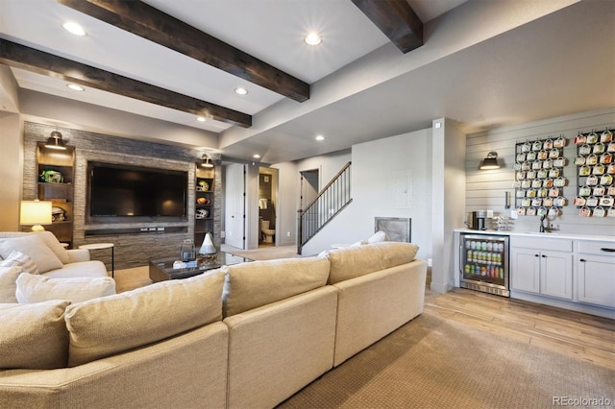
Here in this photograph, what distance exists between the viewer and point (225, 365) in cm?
125

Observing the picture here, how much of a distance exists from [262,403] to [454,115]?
3.85 metres

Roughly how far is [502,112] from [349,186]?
11.0ft

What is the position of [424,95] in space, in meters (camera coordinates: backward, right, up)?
(-2.94, 1.32, 1.23)

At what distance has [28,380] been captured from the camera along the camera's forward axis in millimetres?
810

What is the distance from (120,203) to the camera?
15.9 ft

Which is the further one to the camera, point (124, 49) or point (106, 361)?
point (124, 49)

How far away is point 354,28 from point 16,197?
5000mm

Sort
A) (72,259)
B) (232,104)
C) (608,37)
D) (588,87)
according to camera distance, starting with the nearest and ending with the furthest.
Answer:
(608,37) < (588,87) < (72,259) < (232,104)

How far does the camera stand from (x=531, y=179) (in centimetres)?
366

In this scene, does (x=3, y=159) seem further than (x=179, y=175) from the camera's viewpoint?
No

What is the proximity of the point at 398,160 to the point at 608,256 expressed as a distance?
2827 mm

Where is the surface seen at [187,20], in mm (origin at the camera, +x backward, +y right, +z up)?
(-2303, -1059, 1629)

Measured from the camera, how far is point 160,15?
2.20 metres

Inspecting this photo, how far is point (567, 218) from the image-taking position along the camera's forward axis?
11.2ft

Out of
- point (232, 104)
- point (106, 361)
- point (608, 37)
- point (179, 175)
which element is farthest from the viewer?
point (179, 175)

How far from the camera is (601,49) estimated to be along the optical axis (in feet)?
6.70

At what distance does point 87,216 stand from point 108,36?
11.1ft

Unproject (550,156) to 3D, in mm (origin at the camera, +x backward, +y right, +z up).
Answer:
(-3518, 3281, 643)

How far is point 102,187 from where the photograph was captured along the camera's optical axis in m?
4.66

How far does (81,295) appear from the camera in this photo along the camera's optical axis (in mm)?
1228

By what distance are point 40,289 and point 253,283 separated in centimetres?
94
